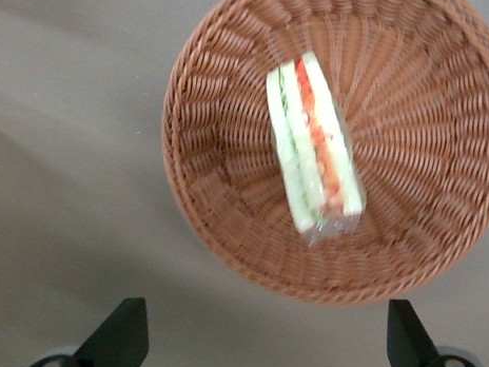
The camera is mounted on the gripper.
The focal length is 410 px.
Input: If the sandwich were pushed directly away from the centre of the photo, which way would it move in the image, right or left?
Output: Right.
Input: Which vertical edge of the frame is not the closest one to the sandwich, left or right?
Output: Left.
